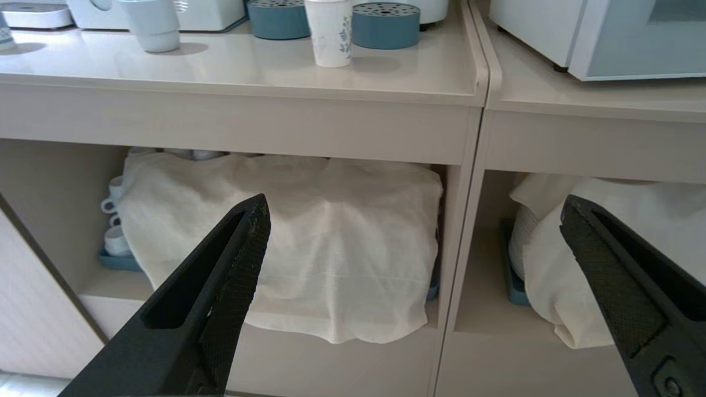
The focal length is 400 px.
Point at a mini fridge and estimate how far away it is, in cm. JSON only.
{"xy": [529, 28], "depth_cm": 62.1}
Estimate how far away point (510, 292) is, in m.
0.855
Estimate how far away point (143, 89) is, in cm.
53.6
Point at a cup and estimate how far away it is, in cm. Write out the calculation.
Pixel: (329, 31)
Opposite edges: (310, 34), (351, 34)
Apparent size = 351 − 310 = 41 px
Actual size ≈ 5.6 cm
Distance from the camera = focal length × actual size ÷ apparent size = 400 × 5.6 ÷ 41 = 54.6 cm
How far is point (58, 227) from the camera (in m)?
0.810
